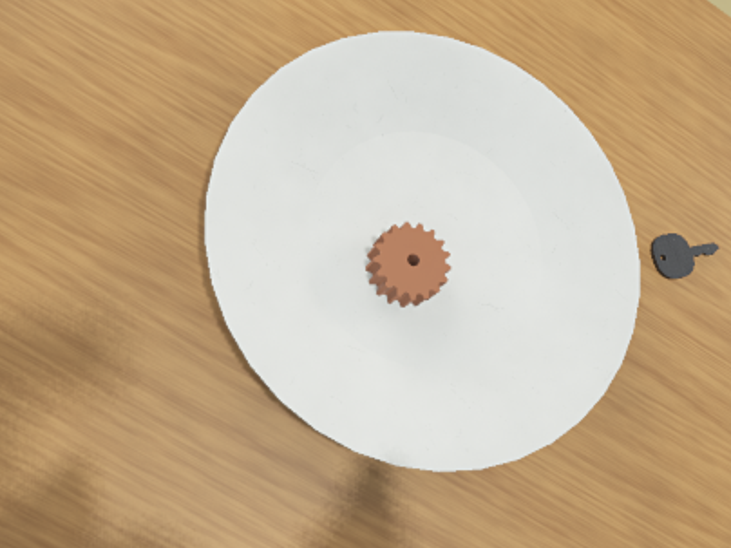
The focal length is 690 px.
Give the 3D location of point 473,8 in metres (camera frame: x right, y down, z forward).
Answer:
(0.066, -0.164, 0.424)

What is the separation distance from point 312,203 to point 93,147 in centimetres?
10.6

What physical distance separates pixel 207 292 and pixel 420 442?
12.3 centimetres

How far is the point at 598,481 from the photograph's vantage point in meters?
0.359

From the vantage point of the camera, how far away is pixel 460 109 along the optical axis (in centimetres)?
38.9

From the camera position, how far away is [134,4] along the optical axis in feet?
1.201

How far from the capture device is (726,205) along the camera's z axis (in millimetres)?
434

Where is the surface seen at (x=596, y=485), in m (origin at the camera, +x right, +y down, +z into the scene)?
(0.122, 0.112, 0.358)

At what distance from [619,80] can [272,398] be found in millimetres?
299

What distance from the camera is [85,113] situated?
344 millimetres

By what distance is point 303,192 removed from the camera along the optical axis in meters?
0.355

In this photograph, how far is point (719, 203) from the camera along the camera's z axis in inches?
17.05

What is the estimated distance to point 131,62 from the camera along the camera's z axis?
35.7cm
